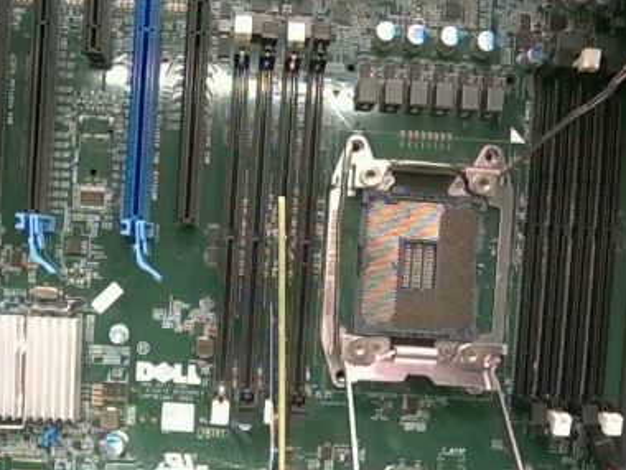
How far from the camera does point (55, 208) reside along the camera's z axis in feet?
0.848

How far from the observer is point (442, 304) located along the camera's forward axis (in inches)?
10.73

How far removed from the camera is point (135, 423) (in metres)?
0.257

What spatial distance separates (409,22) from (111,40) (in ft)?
0.402

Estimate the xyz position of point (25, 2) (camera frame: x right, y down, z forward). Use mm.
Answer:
(-117, -95, 262)

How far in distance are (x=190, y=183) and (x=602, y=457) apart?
19.7 centimetres

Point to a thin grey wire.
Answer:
(577,112)

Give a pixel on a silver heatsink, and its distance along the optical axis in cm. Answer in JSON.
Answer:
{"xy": [23, 363], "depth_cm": 24.7}

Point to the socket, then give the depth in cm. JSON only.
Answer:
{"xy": [417, 264], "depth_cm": 27.4}

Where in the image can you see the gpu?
(284, 340)

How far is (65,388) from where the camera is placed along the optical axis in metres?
0.248

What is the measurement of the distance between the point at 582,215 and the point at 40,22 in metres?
0.234

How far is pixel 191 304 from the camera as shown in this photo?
10.34 inches

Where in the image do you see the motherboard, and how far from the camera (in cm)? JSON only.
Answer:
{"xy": [139, 307], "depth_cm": 26.0}

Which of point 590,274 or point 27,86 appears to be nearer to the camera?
point 27,86

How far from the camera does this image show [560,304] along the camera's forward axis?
0.278m

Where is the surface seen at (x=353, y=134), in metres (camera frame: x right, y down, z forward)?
(0.016, -0.041, 0.275)

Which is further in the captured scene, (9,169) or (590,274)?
(590,274)

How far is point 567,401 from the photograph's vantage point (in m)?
0.271

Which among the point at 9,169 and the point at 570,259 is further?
the point at 570,259

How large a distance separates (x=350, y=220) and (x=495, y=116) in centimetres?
7.3

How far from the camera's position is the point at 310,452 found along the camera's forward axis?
26.4 centimetres
